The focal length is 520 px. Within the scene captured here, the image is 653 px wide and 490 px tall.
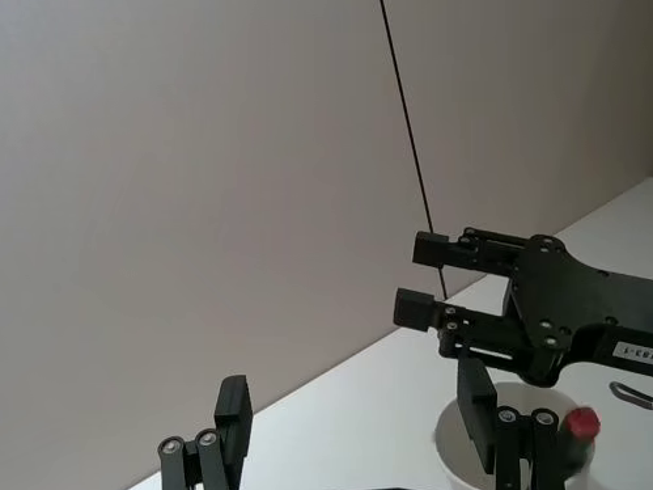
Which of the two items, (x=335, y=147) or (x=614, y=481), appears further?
(x=335, y=147)

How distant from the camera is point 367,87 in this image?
537 millimetres

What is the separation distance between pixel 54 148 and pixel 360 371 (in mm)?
371

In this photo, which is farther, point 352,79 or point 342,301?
point 342,301

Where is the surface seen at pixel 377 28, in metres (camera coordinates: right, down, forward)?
(0.054, -0.228, 0.528)

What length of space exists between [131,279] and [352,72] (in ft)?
0.97

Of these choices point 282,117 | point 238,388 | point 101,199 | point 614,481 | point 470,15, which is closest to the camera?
point 238,388

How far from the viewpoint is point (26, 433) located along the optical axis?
17.99 inches

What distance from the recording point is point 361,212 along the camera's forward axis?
56.8 centimetres

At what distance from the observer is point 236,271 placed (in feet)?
1.69

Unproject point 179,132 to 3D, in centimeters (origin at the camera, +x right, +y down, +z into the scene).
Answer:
(-13.1, -10.1, 45.9)

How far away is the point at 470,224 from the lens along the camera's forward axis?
2.128ft

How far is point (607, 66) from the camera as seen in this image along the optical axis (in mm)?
707

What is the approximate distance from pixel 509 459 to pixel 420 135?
472 mm

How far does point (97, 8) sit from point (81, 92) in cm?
6.8

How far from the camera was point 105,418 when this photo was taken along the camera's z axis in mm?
487

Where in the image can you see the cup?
(466,461)

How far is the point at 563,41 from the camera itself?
0.66 m
